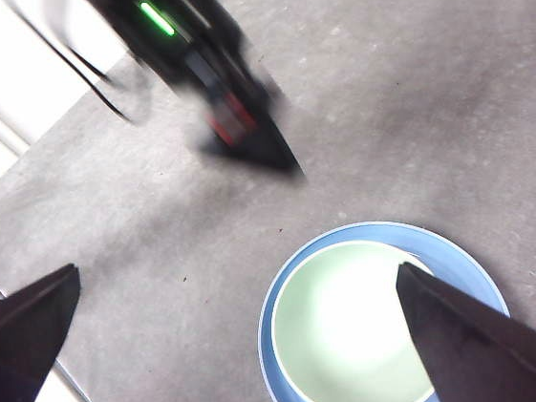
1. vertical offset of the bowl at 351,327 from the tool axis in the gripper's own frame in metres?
Down by 0.195 m
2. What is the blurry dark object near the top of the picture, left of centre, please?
It appears to be part of a robot arm or gripper, black with a glowing green light and a red patch.
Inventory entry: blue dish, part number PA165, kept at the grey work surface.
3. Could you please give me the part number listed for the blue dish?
PA165
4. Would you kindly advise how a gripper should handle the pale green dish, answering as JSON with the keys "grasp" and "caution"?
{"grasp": "pinch the rim gently", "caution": "keep it level and avoid squeezing hard"}
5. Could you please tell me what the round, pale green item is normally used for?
It is normally used for holding or serving food.
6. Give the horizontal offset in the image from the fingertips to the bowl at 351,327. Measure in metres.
Right by 0.100 m
